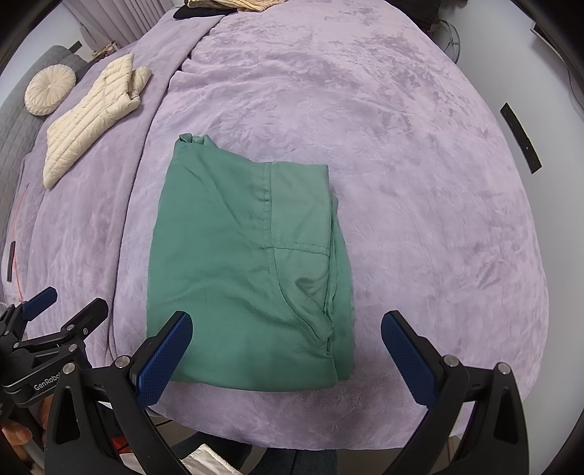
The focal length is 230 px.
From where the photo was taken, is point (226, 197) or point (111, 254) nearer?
point (226, 197)

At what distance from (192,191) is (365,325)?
0.910ft

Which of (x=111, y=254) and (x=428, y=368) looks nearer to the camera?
(x=428, y=368)

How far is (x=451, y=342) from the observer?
0.218 meters

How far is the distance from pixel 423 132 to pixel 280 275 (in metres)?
0.341

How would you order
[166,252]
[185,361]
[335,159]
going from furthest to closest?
1. [335,159]
2. [166,252]
3. [185,361]

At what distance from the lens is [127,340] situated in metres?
0.284

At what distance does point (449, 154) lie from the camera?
0.280 meters

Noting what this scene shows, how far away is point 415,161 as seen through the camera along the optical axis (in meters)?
0.296

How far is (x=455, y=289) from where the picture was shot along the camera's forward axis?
235 mm

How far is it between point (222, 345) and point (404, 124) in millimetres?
435

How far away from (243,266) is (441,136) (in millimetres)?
391

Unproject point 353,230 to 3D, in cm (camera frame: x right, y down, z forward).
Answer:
(9.0, -2.5, 28.6)

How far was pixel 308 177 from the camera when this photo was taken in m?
0.264

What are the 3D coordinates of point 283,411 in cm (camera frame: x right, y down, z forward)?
(-0.4, 21.0, 23.4)

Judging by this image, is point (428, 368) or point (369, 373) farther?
point (369, 373)

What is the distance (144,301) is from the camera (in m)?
0.298

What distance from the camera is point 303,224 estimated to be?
0.818 ft

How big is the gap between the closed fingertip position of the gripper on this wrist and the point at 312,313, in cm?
8.8

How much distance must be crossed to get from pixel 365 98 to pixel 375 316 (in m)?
0.369

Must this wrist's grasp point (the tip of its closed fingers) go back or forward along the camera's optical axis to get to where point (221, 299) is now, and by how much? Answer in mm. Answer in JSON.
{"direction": "forward", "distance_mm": 104}

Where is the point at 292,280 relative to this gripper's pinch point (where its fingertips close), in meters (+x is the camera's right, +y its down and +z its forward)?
(0.005, -0.005, 0.095)

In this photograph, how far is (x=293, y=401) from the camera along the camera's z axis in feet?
0.776

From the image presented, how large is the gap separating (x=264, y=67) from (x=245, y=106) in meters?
0.125

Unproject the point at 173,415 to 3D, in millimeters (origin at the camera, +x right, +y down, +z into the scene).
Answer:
(-179, 264, 249)

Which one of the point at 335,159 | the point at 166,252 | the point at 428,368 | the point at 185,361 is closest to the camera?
the point at 428,368

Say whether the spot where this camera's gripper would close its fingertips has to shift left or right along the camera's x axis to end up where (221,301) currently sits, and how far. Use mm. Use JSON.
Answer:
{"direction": "left", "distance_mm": 72}
